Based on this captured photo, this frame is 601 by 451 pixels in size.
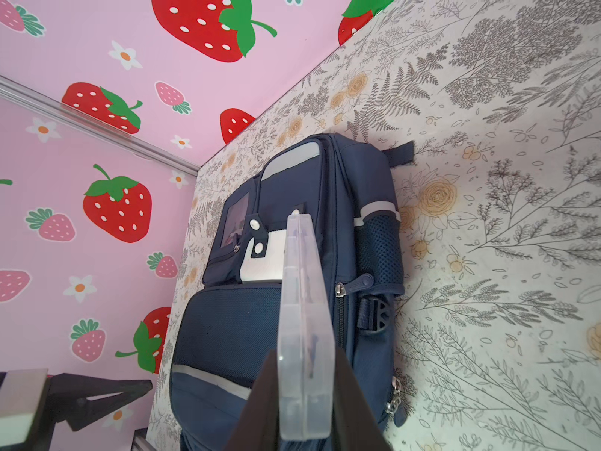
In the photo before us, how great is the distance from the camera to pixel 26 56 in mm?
566

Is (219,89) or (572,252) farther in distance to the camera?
(219,89)

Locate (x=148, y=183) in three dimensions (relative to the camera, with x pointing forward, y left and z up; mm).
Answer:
(815, 483, 125)

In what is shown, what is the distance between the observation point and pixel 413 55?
339 mm

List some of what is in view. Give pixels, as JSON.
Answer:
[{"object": "clear case", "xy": [303, 313]}]

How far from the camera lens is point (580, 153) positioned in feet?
0.638

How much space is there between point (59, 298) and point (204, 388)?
0.555 m

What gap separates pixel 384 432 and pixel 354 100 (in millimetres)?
407

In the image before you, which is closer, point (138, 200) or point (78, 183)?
point (78, 183)

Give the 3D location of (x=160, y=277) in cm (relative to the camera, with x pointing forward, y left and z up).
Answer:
(78.2, 42.5, -14.7)

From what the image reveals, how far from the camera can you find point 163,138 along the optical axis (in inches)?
31.01

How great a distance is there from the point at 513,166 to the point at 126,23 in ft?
2.221

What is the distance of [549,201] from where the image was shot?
0.201 m

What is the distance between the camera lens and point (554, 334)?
0.182 m

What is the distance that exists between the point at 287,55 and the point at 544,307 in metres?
0.559

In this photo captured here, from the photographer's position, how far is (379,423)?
22.9 centimetres

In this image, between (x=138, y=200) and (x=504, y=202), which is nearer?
(x=504, y=202)

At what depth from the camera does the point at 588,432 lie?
161 mm
